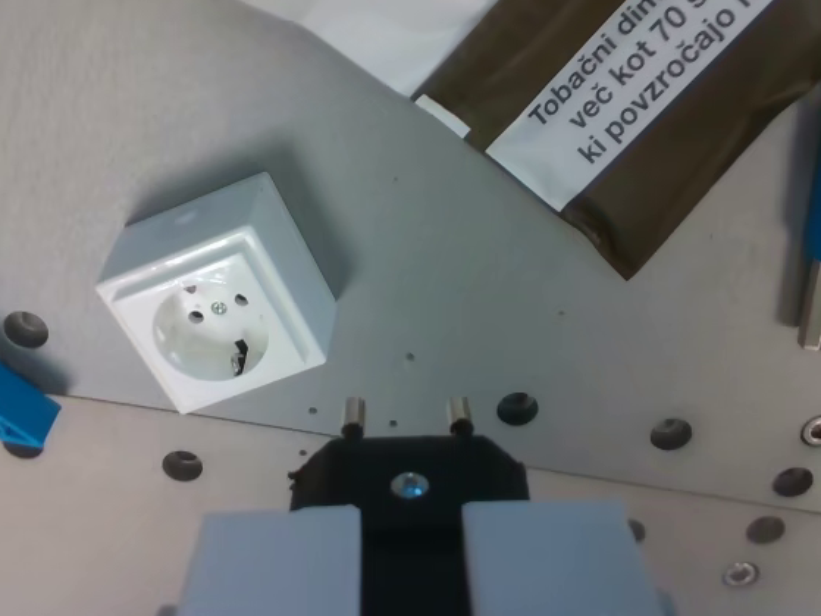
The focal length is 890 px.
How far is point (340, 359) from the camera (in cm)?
38.3
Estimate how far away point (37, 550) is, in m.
0.43
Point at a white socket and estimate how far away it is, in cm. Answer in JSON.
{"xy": [215, 287], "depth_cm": 32.4}
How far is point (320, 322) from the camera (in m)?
0.34
